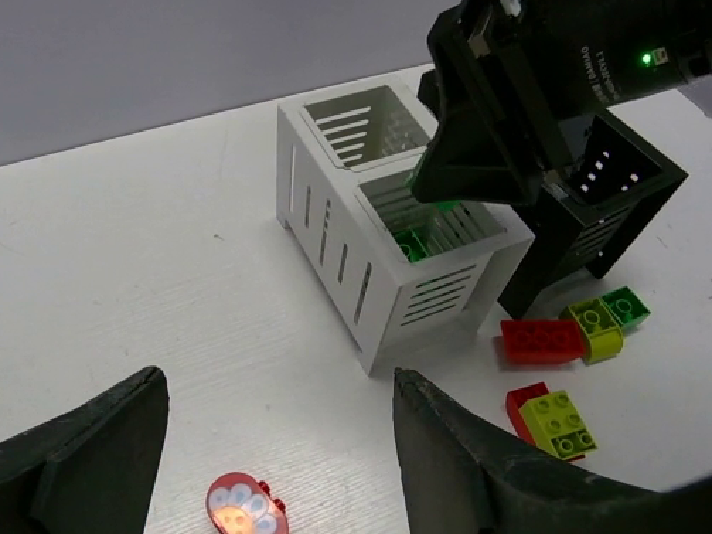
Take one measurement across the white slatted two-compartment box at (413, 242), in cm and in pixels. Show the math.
Physical size ≈ 23.2 cm
Edges: (327, 89), (465, 332)
Size in the image = √((465 − 327)² + (332 − 89)²) = 279 px
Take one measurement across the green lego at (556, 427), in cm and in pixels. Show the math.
Physical size ≈ 4.8 cm
Edges: (540, 397), (573, 458)
Size in the image = √((573 − 540)² + (458 − 397)²) = 69 px
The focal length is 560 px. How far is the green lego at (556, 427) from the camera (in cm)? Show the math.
Distance from the camera = focal length × physical size ÷ size in the image = 560 × 4.8 ÷ 69 = 39.0 cm
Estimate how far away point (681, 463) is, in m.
0.424
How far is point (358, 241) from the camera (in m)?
0.379
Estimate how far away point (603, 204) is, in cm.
38.6
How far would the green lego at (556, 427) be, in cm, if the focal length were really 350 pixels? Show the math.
Distance from the camera = focal length × physical size ÷ size in the image = 350 × 4.8 ÷ 69 = 24.3 cm
